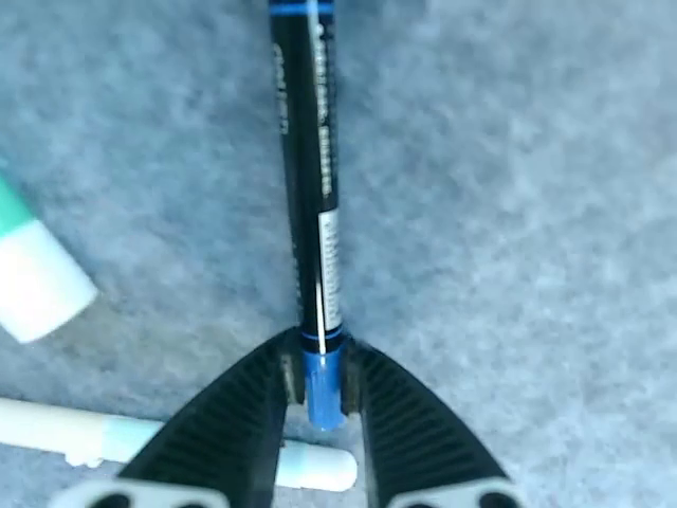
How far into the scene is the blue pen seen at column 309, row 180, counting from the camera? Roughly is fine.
Approximately 9 cm.
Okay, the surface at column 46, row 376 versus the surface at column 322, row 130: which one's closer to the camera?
The nearer one is the surface at column 322, row 130.
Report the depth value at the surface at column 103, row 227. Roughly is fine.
The camera is 11 cm from the surface at column 103, row 227.
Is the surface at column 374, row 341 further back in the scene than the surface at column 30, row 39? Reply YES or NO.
YES
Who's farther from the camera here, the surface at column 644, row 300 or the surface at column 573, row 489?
The surface at column 573, row 489 is further.
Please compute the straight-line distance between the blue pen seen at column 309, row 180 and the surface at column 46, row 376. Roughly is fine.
10 cm
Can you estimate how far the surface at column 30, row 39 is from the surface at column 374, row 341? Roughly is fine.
10 cm
